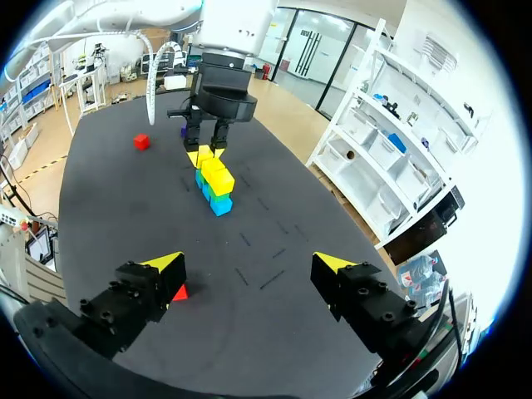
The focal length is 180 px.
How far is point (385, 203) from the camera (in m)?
1.239
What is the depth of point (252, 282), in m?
0.273
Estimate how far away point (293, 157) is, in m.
0.530
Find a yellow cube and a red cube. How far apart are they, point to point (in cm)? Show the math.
Yellow cube: at (222, 182), depth ≈ 27.6 cm
Red cube: at (141, 140), depth ≈ 36.5 cm
Offset across the image ≈ 26.1 cm
Depth offset = 36.5 − 27.6 = 8.9 cm
Straight-line distance = √(offset across the image² + depth offset²) = √(26.1² + 8.9²) = 27.6 cm
